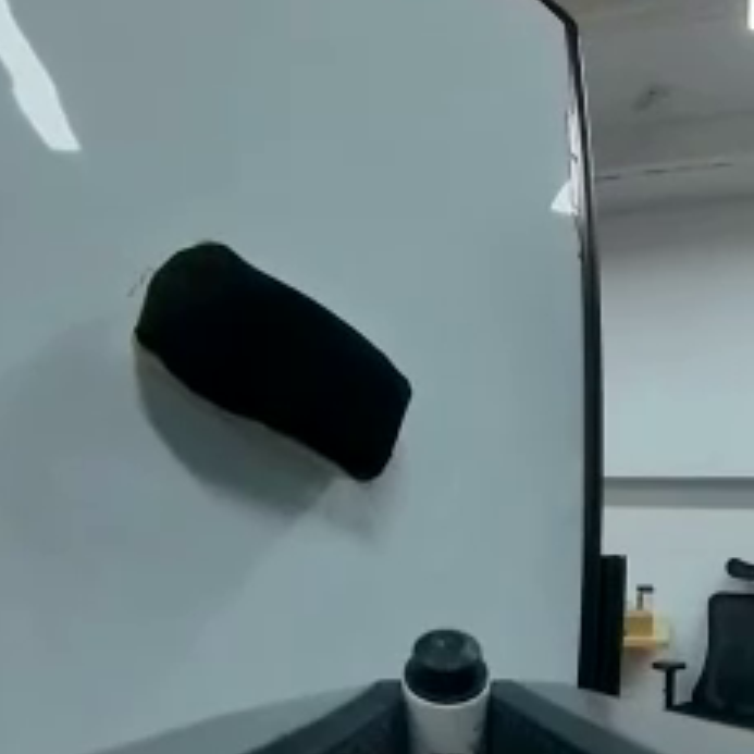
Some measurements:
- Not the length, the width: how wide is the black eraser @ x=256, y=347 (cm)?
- Somewhere near 5.2 cm.
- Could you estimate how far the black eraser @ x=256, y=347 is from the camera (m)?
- About 0.174 m from the camera.
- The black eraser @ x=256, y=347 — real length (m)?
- It's about 0.113 m long.
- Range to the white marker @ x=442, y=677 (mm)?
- Depth: 105 mm.
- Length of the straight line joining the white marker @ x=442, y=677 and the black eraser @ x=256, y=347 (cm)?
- approx 13.3 cm
